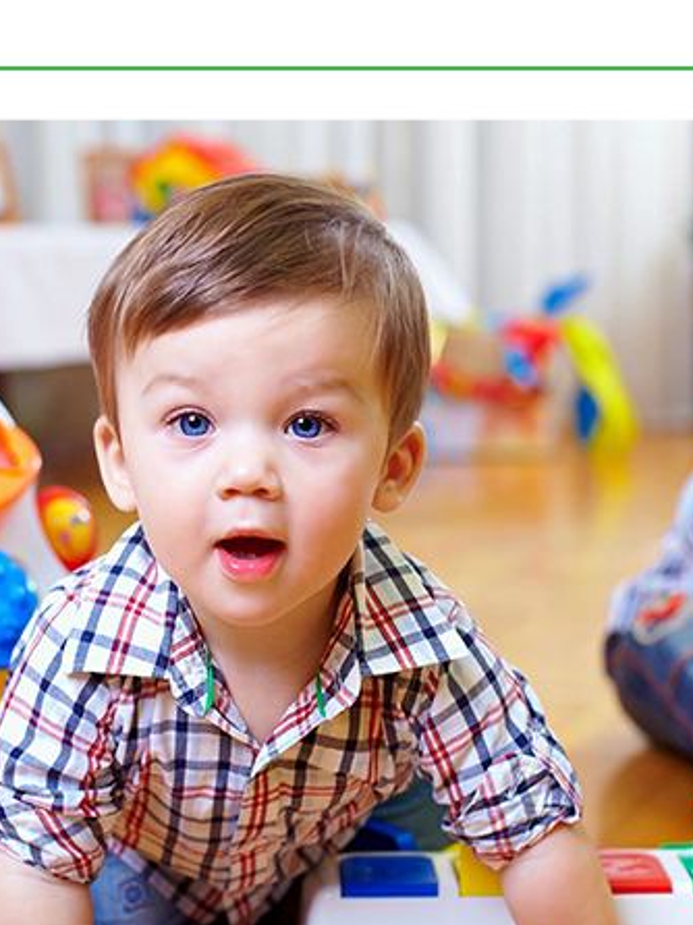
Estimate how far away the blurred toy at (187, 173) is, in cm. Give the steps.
Edge pixels: (135, 213), (257, 161)
True size ≈ 18.4 cm
Size in pixels = sqrt((257 - 135)^2 + (213 - 161)^2) = 133 px
Focal length ≈ 1510 px
Depth = focal length * true size / size in pixels = 1510 * 18.4 / 133 = 208.9 cm
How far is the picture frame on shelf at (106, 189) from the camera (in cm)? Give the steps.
Edge pixels: (109, 145), (109, 223)
True size ≈ 12.3 cm
Size in pixels = 223 - 145 = 78 px
Depth = focal length * true size / size in pixels = 1510 * 12.3 / 78 = 238.1 cm
